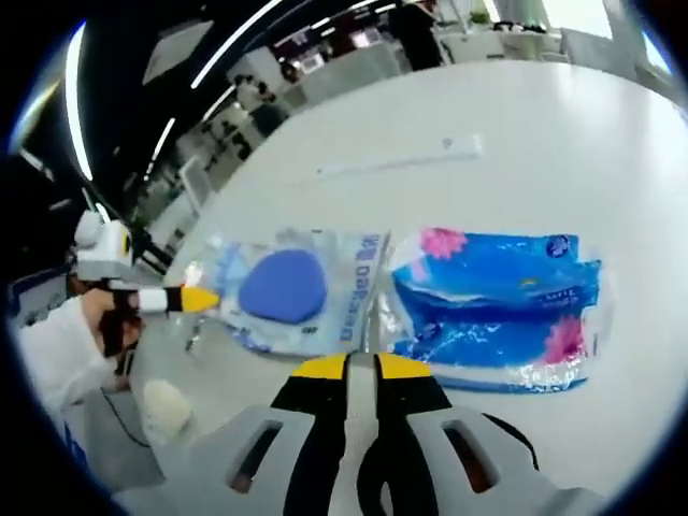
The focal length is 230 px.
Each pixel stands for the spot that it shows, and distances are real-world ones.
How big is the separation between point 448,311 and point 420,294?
0.061ft

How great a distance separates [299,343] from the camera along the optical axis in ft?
0.543

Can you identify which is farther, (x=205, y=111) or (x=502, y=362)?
(x=205, y=111)

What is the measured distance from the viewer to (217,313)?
0.222 m

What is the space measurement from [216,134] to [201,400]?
502.8 centimetres

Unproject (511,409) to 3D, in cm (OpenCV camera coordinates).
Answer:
(8.6, 8.8, 8.1)

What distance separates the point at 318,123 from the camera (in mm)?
564

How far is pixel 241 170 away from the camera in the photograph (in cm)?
67.0

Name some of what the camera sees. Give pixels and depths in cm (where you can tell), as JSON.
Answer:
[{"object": "power strip", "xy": [403, 160], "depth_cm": 25.9}, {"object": "blue tissue pack", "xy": [500, 306], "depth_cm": 10.1}, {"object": "clear bag", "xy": [291, 292]}]

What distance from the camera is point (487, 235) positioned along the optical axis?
14.9cm

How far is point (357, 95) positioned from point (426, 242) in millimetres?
685

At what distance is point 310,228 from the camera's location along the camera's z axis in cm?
25.9

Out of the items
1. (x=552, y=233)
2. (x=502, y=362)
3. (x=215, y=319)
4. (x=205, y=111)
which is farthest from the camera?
(x=205, y=111)

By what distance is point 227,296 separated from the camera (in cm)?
23.0

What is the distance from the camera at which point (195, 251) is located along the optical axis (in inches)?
17.32

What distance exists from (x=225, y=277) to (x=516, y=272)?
0.289 meters

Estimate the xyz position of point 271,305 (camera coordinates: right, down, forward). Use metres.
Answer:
(-0.078, 0.050, 0.196)

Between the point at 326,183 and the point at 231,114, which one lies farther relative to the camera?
the point at 231,114
